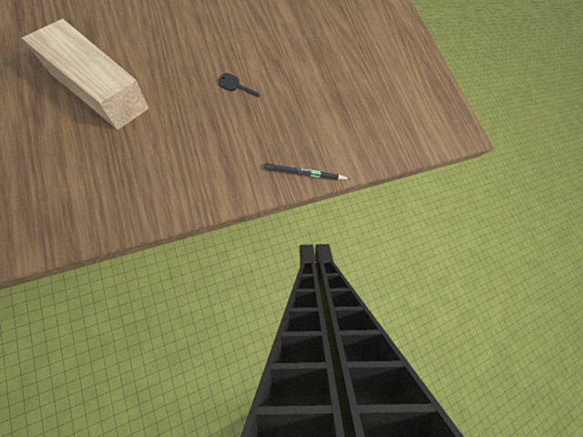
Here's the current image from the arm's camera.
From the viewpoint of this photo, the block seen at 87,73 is 250 millimetres away.
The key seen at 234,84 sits 335 millimetres from the camera.
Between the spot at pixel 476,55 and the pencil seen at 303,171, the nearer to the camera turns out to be the pencil seen at 303,171.
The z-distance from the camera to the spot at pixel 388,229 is 1163 millimetres.
